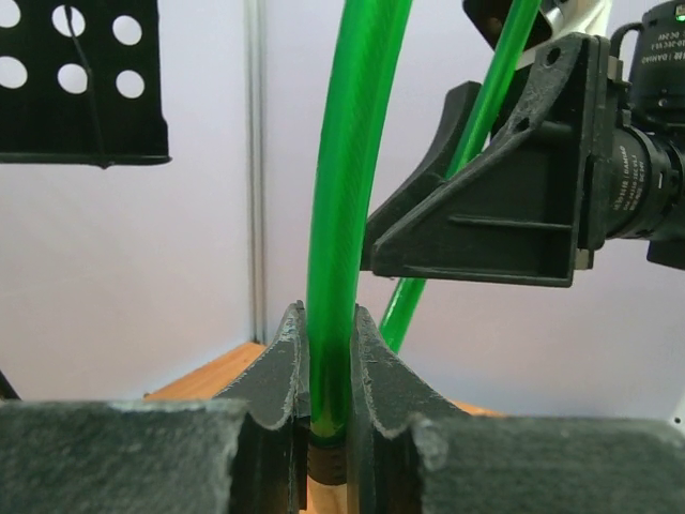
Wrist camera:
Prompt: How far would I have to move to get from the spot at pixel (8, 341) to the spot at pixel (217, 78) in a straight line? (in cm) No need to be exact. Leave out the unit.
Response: 56

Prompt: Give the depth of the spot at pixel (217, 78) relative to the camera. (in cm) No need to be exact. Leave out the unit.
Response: 87

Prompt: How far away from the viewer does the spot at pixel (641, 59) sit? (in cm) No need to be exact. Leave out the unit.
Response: 24

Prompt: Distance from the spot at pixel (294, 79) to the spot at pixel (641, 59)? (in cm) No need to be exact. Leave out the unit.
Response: 76

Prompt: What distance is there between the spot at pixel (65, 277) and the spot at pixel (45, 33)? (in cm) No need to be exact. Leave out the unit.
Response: 42

